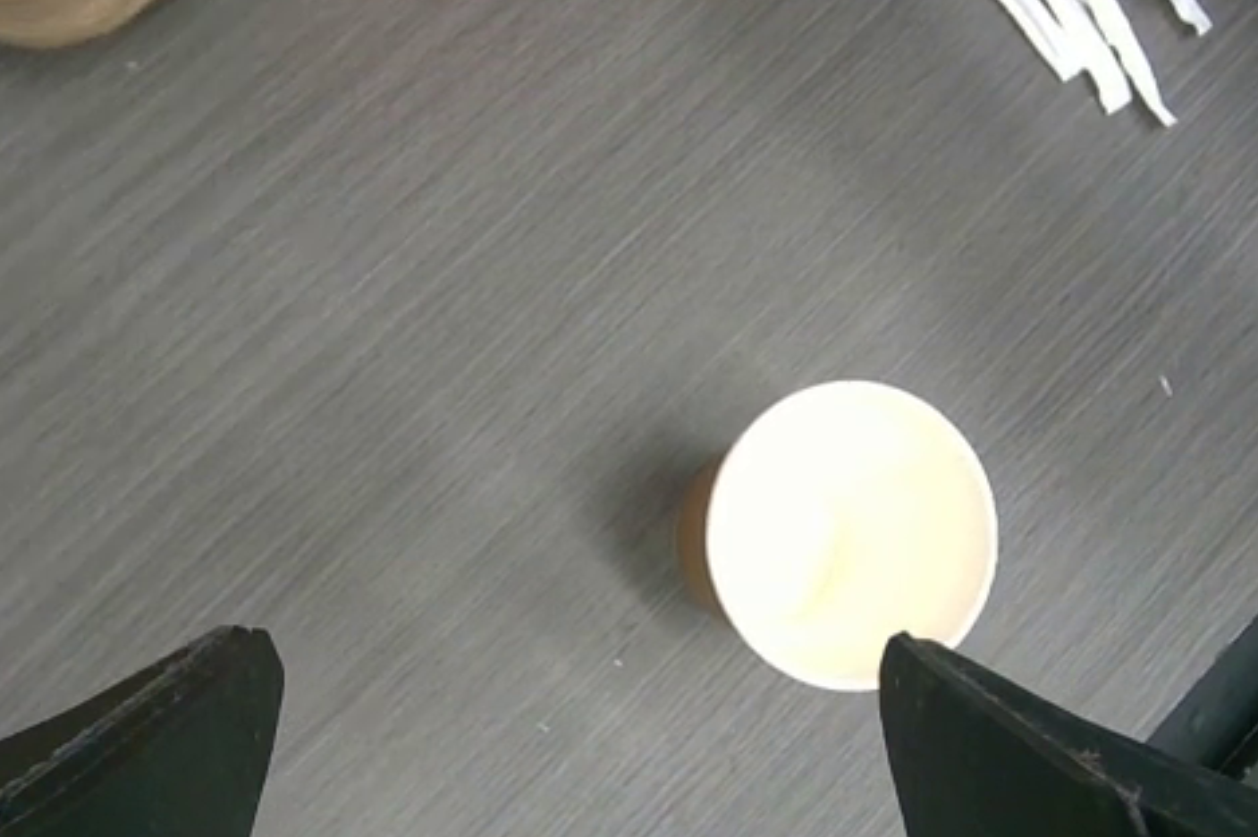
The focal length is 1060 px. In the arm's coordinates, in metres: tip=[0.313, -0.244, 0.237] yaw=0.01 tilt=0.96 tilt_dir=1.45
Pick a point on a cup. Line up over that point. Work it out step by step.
Cup: pixel (840, 532)
Where the gripper would land: (469, 621)
Error right in the picture ~ 0.099 m
Error up in the picture ~ 0.027 m
Picture right, in the arm's axes = (cos(yaw), sin(yaw)) = (cos(0.01), sin(0.01)) = (1.000, 0.010)
Picture up, in the arm's axes = (-sin(yaw), cos(yaw)) = (-0.010, 1.000)
Move = error right * picture right + error up * picture up = 0.099 * (1.000, 0.010) + 0.027 * (-0.010, 1.000) = (0.099, 0.028) m
New position = tip + move = (0.313, -0.244) + (0.099, 0.028) = (0.412, -0.216) m
Distance to move = sqrt(0.099**2 + 0.028**2) = 0.103 m
Lined up to begin with (within 0.02 m)? 0.103 >= 0.02, so no
